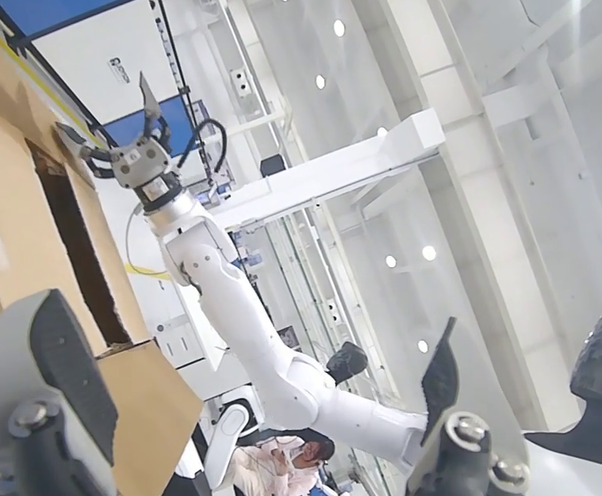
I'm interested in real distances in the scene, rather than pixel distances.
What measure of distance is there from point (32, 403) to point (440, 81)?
501.6 cm

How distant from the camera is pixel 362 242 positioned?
6.758 m

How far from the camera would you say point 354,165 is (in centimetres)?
514.7

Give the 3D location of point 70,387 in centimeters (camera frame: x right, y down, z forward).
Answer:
(-5.4, 3.2, 8.0)

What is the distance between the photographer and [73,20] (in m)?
2.755

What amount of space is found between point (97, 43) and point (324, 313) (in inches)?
195.18

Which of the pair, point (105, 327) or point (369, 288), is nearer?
point (105, 327)

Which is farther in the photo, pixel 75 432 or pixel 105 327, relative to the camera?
pixel 105 327

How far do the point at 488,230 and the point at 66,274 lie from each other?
483.1cm

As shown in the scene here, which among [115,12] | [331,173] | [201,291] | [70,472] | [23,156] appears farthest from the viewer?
[331,173]

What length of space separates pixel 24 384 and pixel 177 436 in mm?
315

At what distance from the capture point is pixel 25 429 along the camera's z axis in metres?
0.062

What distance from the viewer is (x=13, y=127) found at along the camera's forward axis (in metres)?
0.335

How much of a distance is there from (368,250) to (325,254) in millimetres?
727

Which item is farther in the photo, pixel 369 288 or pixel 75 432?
pixel 369 288

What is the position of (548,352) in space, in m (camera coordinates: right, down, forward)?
(2.951, 1.244, 4.646)

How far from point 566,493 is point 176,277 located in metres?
0.515

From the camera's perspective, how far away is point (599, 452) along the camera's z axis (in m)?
0.415

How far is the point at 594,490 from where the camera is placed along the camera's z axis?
1.167 ft

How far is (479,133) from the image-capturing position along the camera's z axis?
4.554 meters

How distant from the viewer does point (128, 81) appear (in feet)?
11.701

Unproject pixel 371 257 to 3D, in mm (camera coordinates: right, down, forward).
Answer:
(1201, 180, 6702)

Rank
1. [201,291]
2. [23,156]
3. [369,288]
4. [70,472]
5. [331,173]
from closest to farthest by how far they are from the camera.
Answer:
[70,472], [23,156], [201,291], [331,173], [369,288]
